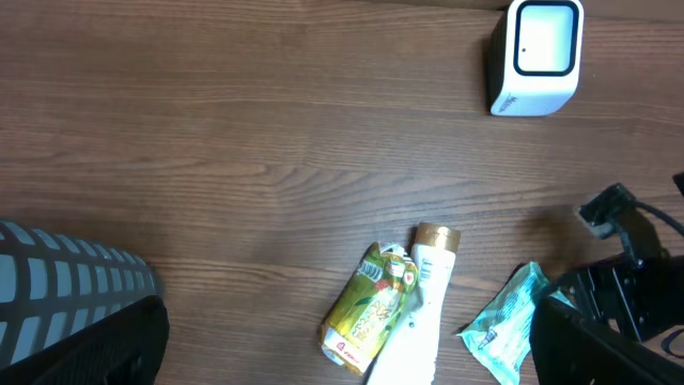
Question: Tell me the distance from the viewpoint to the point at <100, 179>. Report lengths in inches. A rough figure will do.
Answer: The camera is 17 inches from the point at <100, 179>.

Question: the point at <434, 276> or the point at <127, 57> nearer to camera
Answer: The nearer one is the point at <434, 276>.

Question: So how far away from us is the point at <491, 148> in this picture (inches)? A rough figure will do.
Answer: About 18 inches.

